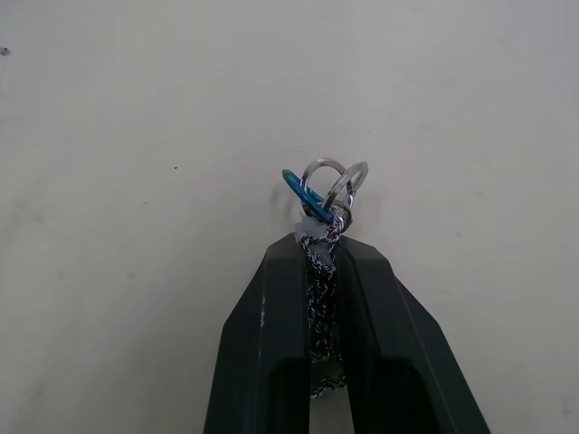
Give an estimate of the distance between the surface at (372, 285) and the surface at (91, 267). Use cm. ~7.8 cm
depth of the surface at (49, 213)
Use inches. ~4.2 in
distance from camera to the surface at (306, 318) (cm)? ~6.4 cm
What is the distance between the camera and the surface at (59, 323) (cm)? ~9.2 cm
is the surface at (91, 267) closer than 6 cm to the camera no
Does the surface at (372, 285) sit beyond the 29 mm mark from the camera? yes
